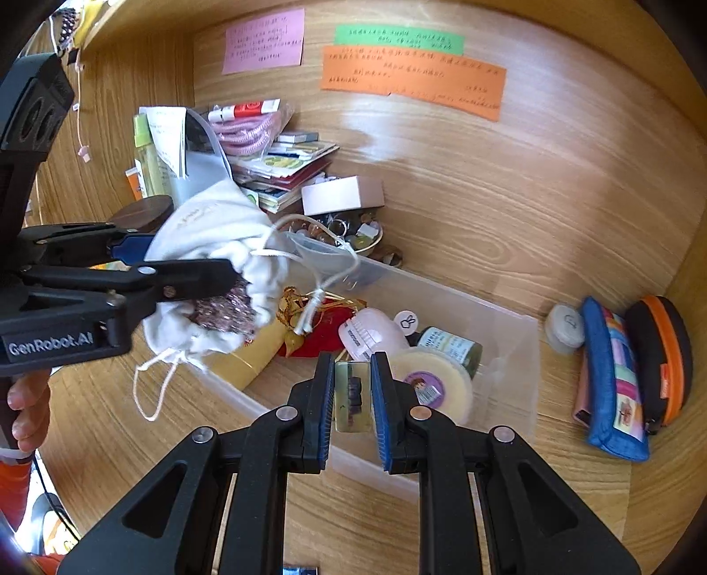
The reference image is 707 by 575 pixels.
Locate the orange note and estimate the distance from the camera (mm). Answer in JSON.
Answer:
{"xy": [410, 82], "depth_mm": 224}

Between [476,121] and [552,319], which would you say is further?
[552,319]

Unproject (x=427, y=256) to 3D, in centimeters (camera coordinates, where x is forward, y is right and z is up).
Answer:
(35.1, 10.3, 4.9)

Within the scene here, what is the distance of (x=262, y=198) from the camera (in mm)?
276

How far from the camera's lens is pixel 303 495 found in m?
0.159

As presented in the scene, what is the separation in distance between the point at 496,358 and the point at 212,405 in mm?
269

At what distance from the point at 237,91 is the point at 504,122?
36.8cm

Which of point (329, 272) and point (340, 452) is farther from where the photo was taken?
point (329, 272)

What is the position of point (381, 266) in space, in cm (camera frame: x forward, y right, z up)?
(23.8, 2.8, 2.4)

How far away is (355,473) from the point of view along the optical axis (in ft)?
0.543

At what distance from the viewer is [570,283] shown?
26.8 cm

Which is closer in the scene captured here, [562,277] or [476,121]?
[476,121]

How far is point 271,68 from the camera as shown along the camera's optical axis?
0.870 feet

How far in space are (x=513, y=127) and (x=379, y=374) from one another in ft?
0.919

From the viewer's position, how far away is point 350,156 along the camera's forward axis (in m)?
0.314

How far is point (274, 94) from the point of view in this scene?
0.958ft

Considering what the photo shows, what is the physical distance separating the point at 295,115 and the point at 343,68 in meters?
0.095

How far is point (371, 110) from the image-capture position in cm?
26.5
